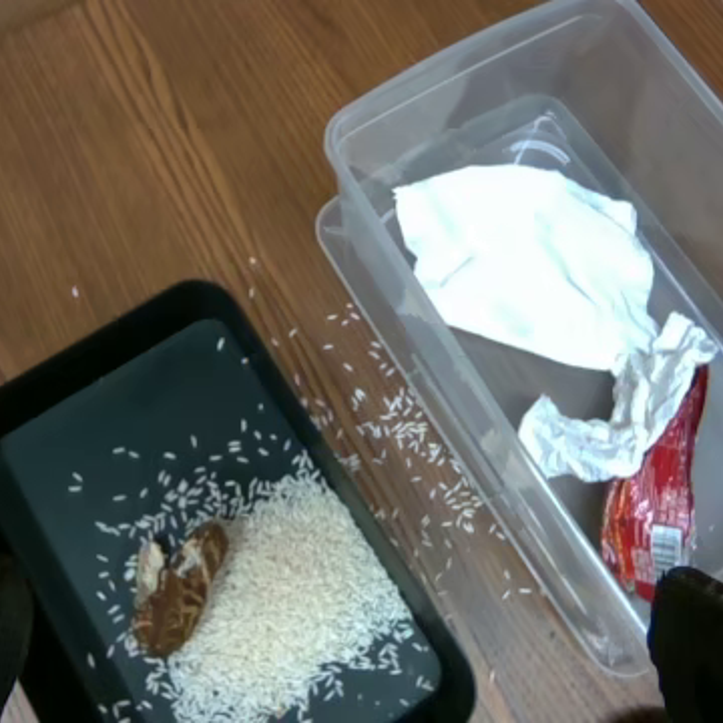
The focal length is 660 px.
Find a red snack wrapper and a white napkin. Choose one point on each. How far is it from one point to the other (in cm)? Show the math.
Red snack wrapper: pixel (647, 533), depth ~ 34.3 cm
White napkin: pixel (535, 268), depth ~ 38.9 cm
Gap across the image ~ 15.4 cm
Depth gap = 38.9 - 34.3 = 4.6 cm
Total distance = sqrt(gap across the image**2 + depth gap**2) = sqrt(15.4**2 + 4.6**2) = 16.1 cm
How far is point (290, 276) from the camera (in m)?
0.408
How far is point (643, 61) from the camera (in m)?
0.348
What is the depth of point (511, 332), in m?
0.383
